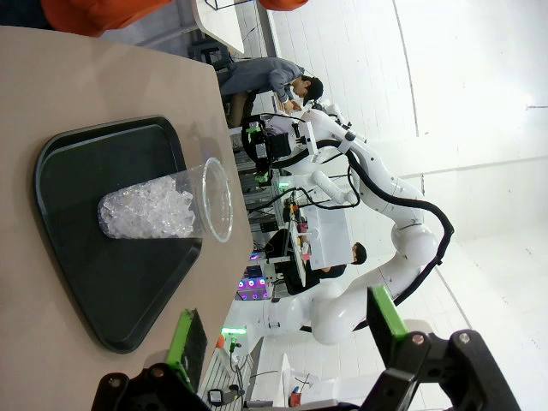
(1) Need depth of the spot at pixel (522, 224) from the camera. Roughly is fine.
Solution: 350 cm
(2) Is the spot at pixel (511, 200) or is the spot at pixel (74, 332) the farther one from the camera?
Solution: The spot at pixel (511, 200)
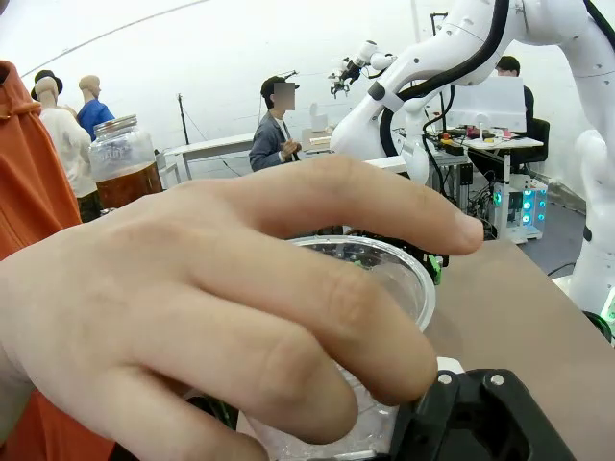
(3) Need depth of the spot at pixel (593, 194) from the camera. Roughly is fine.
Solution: 55 cm
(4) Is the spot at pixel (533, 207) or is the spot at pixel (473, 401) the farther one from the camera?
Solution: The spot at pixel (533, 207)
